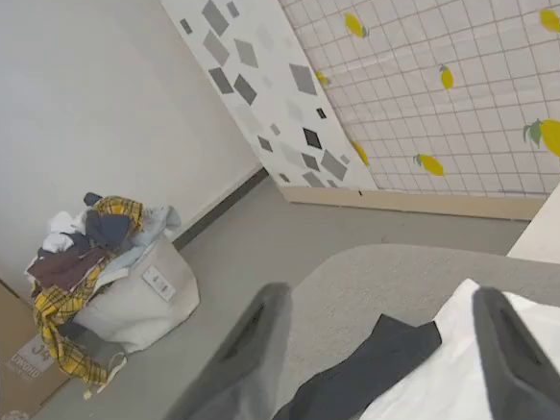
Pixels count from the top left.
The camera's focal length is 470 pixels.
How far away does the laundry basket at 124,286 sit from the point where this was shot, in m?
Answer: In this image, the depth of the laundry basket at 124,286 is roughly 1.449 metres.
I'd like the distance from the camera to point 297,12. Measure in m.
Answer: The distance between the lens and point 297,12 is 1.149 metres.
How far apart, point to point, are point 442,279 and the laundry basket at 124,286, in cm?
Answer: The Euclidean distance from point 442,279 to the laundry basket at 124,286 measures 118.1 centimetres.
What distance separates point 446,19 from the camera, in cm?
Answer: The camera sees point 446,19 at a depth of 85.2 centimetres.
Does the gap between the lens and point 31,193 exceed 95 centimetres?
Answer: Yes.
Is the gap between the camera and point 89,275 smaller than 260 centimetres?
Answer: Yes.
